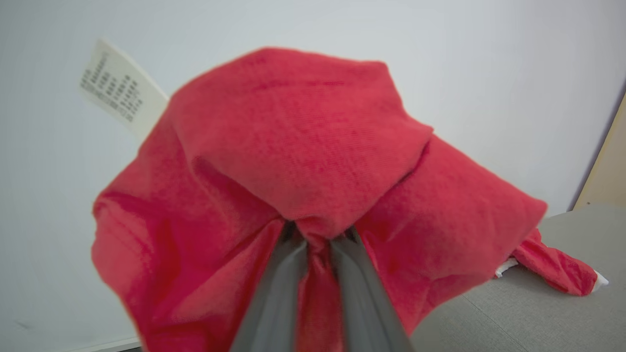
Operator: Estimate how far the surface at column 85, row 205 lies from the surface at column 61, row 12 in the physical scene. I need it in metres.
Robot: Roughly 0.348 m.
Operator: What distance separates the surface at column 475, row 15 from the camera in metres?
Robot: Roughly 0.660 m.
Operator: depth of the surface at column 85, row 205
I need it in metres.
Robot: Roughly 0.476 m.
Operator: How distant is the surface at column 318, row 31 from the surface at column 57, row 305 in metres?
Robot: Roughly 0.863 m.
Operator: How far does the surface at column 475, row 15 sit from the surface at column 80, row 218 in metres?
Robot: Roughly 1.087 m.
Operator: Please tell me the depth of the surface at column 564, row 117 as seen from the camera. I need it in metres.
Robot: Roughly 0.988 m.
Operator: Which is the more distant of the surface at column 61, row 12 and the surface at column 57, row 305?
Robot: The surface at column 57, row 305.
